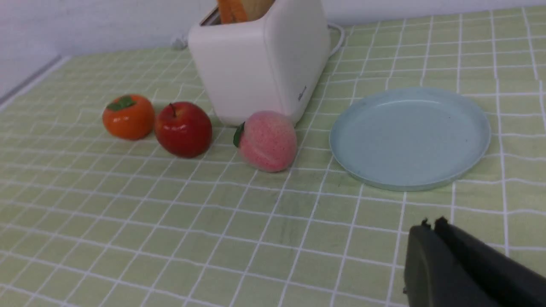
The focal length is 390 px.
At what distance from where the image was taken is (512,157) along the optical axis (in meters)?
0.427

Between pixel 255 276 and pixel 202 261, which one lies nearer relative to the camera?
pixel 255 276

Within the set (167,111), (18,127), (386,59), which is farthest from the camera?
(18,127)

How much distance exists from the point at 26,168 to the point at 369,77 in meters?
0.603

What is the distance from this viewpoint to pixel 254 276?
39.7cm

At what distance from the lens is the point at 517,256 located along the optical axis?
345 mm

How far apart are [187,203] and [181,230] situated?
43mm

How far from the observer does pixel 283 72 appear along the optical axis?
491 mm

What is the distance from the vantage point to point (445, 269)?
0.282 feet

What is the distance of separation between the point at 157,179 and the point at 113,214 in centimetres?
7.4

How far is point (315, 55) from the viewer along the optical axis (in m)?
0.588

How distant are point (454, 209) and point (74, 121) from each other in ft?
2.320

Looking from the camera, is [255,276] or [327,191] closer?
[255,276]

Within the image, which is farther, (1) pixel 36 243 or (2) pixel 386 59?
(2) pixel 386 59

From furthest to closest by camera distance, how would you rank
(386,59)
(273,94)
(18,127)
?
(18,127) > (386,59) > (273,94)

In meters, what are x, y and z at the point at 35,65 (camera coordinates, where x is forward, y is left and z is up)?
(1.143, 0.725, 0.280)

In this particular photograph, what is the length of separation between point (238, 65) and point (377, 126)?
20.0cm

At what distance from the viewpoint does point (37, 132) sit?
777 millimetres

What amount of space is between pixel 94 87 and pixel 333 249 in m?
0.730

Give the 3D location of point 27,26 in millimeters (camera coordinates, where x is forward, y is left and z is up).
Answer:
(1133, 742, 394)

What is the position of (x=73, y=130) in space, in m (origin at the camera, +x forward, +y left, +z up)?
(0.741, 0.396, 0.057)

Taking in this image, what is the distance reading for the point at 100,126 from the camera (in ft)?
2.376

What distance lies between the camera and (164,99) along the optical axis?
2.455 feet
